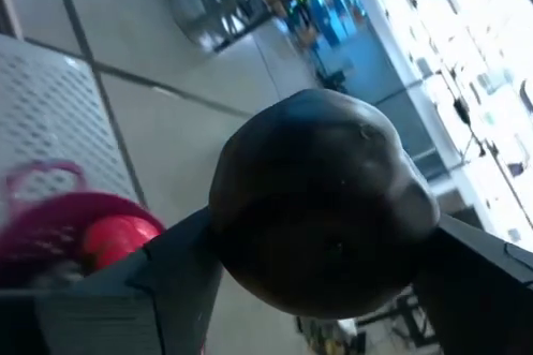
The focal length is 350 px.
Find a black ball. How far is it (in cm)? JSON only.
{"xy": [324, 205], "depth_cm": 7.7}
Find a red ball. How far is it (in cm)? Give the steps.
Pixel: (119, 233)
Opposite edges: (83, 252), (148, 222)
Size in the image = √((148 − 83)² + (252 − 222)²) = 72 px
True size ≈ 4.4 cm
Depth = focal length × true size ÷ size in the image = 350 × 4.4 ÷ 72 = 21.4 cm
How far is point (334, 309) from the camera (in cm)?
8.7
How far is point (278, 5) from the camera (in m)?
3.44
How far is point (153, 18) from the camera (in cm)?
279.3
